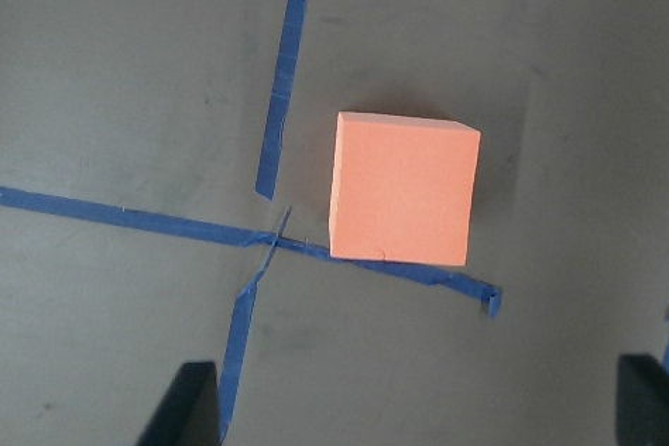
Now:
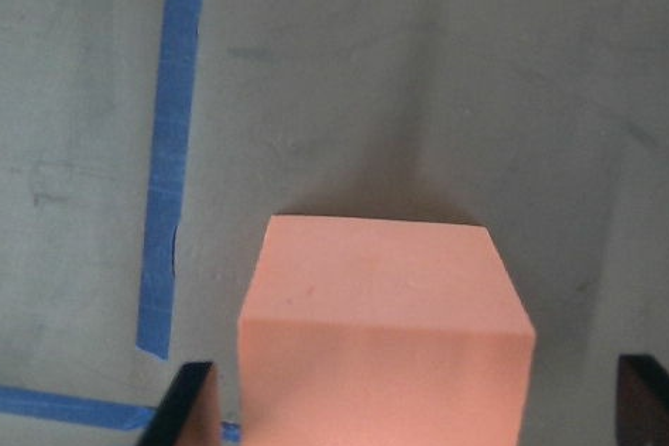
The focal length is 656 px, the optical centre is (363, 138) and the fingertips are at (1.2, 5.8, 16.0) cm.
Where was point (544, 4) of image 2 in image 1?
out of view
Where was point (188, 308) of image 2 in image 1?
[287, 168]
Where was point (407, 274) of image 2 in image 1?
[418, 124]
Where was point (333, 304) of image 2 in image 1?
[384, 124]
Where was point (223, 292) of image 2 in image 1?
[308, 158]
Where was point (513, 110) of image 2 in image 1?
[470, 56]
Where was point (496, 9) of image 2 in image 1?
[461, 1]
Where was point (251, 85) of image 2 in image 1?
[332, 38]
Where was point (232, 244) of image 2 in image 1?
[315, 130]
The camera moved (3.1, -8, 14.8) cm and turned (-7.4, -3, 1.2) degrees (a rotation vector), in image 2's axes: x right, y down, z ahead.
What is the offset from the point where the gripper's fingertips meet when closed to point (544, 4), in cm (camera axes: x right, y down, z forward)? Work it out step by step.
Same point in image 1: out of view, so can't triangulate
Estimated depth ≈ 17.6 cm
Right of the camera = (x - centre x) * depth / focal length = (544 - 363) * 17.6 / 656 = 4.9 cm
Down from the camera = (y - centre y) * depth / focal length = (4 - 138) * 17.6 / 656 = -3.6 cm
Offset = (right, down, depth) - fingertips = (4.9, -3.6, 17.6) - (1.2, 5.8, 16.0) = (3.7, -9.4, 1.6) cm
Between the fingers? no
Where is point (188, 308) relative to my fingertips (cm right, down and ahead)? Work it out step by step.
Same point in image 1: (287, 168)
Lens distortion: small
Without the rotation = (287, 168) rotated by (7.4, 3, -1.2) degrees = (321, 84)
Disparity in y = 84 - 308 = -224 px
Pixels from centre = 84 - 138 = -54 px
Depth = (focal length * move down - pixels from centre * move ahead) / disparity = (656 * (-8) - (-54) * 14.8) / (-224) = (-5248 - (-799.2)) / (-224) = -4448.8 / (-224) = 19.9 cm
Right of the camera = (x - centre x) * depth / focal length = (188 - 363) * 19.9 / 656 = -5.3 cm
Down from the camera = (y - centre y) * depth / focal length = (308 - 138) * 19.9 / 656 = 5.2 cm
Offset = (right, down, depth) - fingertips = (-5.3, 5.2, 19.9) - (1.2, 5.8, 16.0) = (-6.5, -0.6, 3.9) cm
Between the fingers? no
